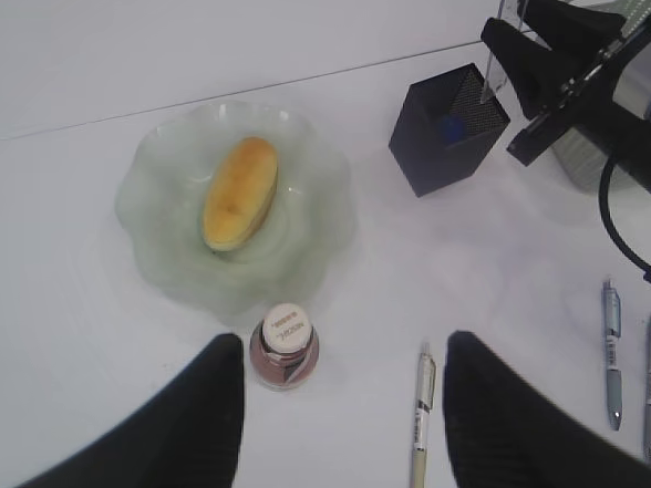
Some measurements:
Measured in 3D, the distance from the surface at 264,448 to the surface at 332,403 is 2.8 in.
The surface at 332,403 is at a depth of 19.8 in.
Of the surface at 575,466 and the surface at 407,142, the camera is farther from the surface at 407,142.
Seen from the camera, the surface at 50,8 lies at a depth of 24.6 in.
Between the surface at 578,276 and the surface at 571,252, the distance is 1.0 in.
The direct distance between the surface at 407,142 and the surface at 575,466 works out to 19.5 in.
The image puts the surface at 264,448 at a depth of 19.1 in.
